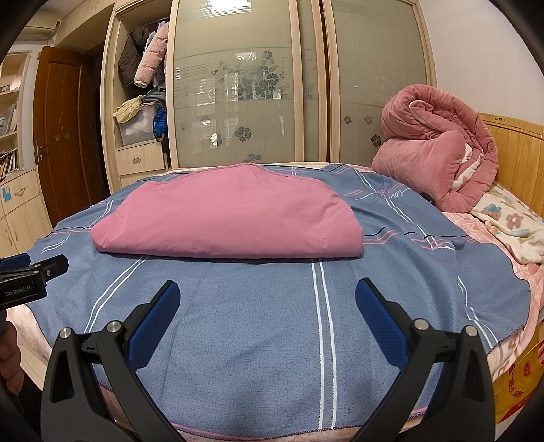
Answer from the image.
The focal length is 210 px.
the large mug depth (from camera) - Not in the image
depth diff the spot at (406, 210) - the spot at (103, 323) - 33.2cm
